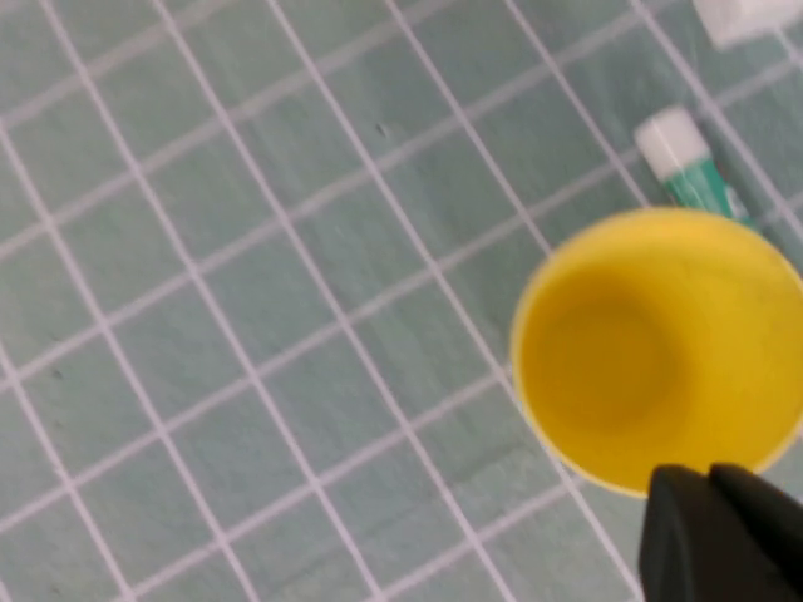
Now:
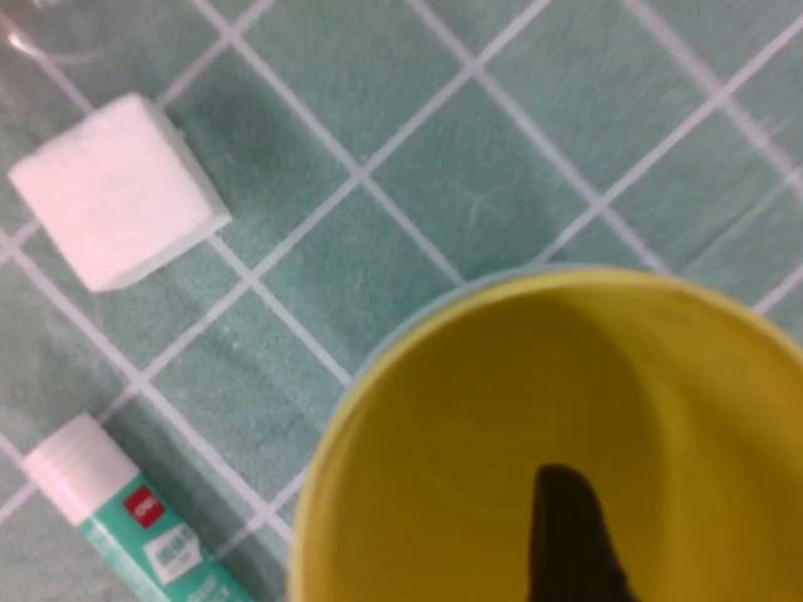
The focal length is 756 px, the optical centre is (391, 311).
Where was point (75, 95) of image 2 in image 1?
out of view
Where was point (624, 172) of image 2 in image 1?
out of view
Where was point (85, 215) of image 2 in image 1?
out of view
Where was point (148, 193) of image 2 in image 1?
out of view
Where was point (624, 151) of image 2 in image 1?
out of view
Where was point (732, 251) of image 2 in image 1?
out of view
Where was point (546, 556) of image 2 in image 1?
on the gripper
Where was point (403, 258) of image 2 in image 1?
out of view
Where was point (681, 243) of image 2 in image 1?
out of view
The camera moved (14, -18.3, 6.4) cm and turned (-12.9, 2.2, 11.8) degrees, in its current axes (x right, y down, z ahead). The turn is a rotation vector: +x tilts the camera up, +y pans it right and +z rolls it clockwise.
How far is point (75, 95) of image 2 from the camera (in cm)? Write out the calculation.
In image 1: out of view, so can't triangulate
Depth by eye ≈ 20.5 cm
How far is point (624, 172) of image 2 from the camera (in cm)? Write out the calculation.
In image 1: out of view, so can't triangulate
Depth by eye ≈ 20.9 cm
